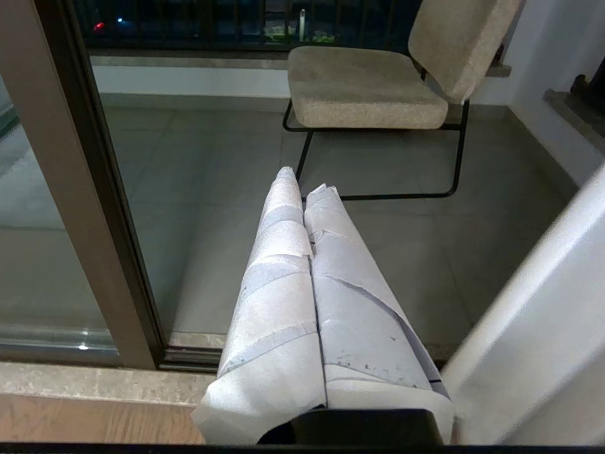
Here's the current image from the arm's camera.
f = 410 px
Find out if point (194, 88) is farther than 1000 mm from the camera Yes
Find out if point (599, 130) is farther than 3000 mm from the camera No
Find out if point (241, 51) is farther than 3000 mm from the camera No
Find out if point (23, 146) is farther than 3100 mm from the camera No
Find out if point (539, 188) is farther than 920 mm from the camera Yes
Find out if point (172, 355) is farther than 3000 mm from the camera No
